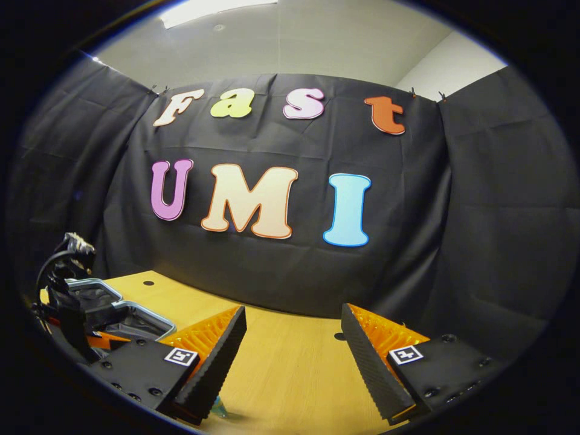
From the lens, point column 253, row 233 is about 74.5 centimetres away.
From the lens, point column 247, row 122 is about 81.0 centimetres away.
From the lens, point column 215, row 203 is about 76.2 centimetres away.
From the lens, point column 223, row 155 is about 78.6 centimetres away.
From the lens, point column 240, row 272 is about 74.3 centimetres away.
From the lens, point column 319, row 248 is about 71.4 centimetres away.
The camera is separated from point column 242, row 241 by 74.7 centimetres.
